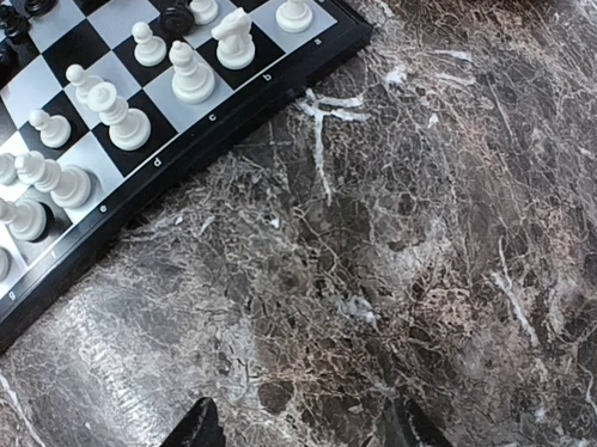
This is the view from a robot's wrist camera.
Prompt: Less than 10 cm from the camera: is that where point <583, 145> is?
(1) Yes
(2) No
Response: 2

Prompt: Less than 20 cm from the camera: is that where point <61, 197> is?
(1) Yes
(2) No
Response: 1

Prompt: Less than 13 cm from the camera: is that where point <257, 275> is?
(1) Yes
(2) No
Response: 2

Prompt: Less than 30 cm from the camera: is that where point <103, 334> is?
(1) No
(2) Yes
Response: 2

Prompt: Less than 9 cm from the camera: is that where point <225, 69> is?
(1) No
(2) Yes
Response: 1

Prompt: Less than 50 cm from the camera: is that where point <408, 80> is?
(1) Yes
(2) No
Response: 1

